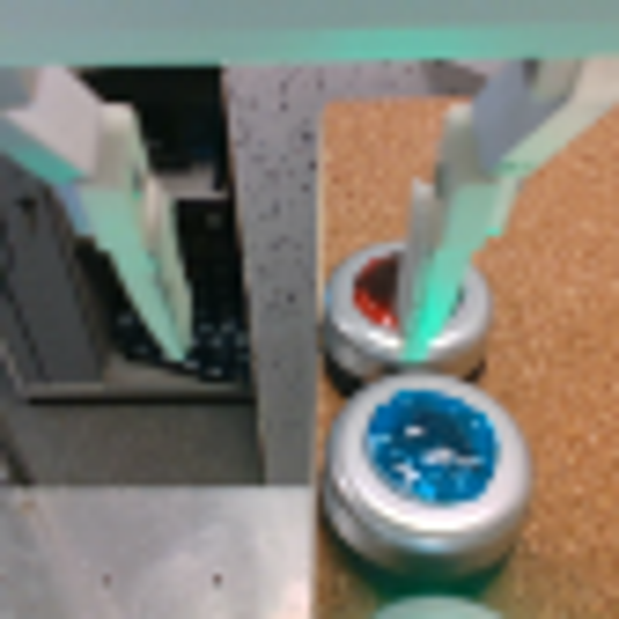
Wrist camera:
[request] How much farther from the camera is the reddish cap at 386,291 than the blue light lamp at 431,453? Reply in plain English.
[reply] 5.3 cm, approximately.
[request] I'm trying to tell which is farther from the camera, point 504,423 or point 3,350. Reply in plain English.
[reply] Point 3,350 lies farther out.
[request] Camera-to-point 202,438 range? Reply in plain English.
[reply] Maybe 168.6 cm.
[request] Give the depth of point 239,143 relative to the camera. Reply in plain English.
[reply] Maybe 106.2 cm.
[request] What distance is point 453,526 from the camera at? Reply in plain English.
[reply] The depth is 23.3 cm.
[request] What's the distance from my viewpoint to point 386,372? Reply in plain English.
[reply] Point 386,372 sits about 28.7 cm away.
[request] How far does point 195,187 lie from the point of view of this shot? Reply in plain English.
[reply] Around 148.0 cm.
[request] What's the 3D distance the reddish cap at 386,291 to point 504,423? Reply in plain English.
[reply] The distance is about 7.0 cm.
